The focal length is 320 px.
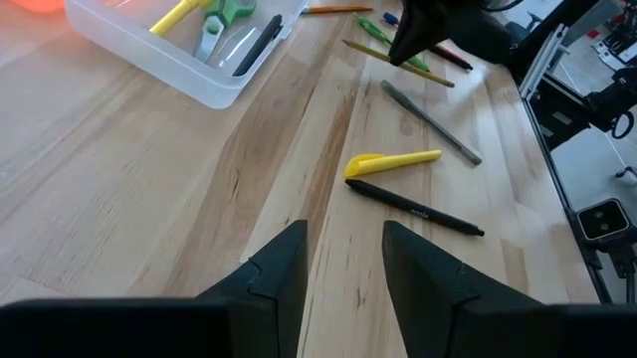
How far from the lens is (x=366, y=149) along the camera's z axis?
30.6 cm

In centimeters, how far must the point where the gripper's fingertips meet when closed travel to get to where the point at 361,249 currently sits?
13.1

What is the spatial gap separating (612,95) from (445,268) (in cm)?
89.1

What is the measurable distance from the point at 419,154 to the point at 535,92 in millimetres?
549

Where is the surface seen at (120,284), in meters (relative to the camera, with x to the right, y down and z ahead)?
(-0.098, 0.051, 0.157)

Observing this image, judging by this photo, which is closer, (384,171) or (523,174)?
(384,171)

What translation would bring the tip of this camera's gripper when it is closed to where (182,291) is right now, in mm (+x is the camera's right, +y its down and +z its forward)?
(-82, 38, 58)

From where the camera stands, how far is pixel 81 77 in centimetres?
21.4

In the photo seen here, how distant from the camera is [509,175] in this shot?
15.94 inches

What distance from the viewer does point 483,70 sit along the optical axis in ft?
1.977

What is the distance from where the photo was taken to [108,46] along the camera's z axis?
0.223 m

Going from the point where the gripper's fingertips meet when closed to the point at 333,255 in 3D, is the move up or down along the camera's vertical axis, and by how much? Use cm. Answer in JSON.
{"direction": "down", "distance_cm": 3.1}

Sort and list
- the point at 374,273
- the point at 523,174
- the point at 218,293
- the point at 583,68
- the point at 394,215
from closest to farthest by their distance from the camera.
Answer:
1. the point at 218,293
2. the point at 374,273
3. the point at 394,215
4. the point at 523,174
5. the point at 583,68

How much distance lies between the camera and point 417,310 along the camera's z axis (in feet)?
0.257

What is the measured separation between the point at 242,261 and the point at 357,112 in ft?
0.673

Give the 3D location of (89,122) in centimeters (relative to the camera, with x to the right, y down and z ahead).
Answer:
(-14.3, -3.7, 19.8)

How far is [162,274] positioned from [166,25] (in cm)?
19.9

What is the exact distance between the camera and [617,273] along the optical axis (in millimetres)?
342

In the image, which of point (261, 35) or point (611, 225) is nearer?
point (261, 35)

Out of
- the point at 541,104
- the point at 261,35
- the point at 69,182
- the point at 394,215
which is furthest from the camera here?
the point at 541,104

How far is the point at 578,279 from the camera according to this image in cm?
33.9

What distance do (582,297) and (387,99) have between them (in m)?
0.289

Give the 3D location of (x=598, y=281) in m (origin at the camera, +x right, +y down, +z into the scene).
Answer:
(0.302, 0.109, 0.345)

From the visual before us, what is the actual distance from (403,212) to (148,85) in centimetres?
22.5

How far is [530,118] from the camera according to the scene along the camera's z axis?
22.16 inches

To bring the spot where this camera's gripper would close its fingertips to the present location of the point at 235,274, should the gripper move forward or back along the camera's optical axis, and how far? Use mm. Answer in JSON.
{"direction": "back", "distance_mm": 41}

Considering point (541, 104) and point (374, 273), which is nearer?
point (374, 273)
